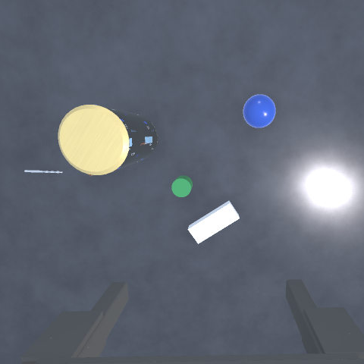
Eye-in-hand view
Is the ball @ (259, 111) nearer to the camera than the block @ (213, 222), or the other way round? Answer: The ball
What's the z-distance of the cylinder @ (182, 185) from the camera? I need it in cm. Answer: 34.2 cm
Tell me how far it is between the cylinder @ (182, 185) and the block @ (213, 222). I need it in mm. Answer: 72 mm
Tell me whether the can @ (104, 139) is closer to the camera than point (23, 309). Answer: Yes
